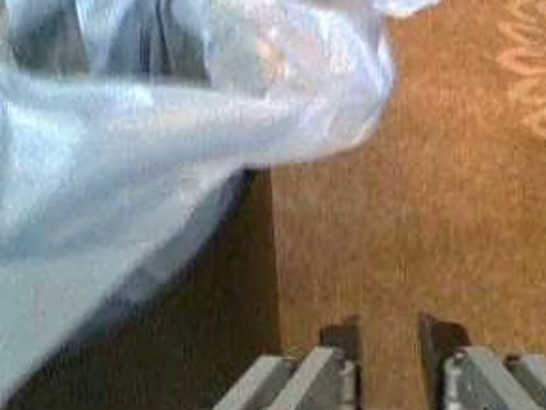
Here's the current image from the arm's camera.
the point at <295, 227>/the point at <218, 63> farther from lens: the point at <295, 227>
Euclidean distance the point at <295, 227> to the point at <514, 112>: 26.5cm
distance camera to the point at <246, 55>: 29.4cm
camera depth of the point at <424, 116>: 65.0cm
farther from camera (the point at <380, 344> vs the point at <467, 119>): the point at <467, 119>
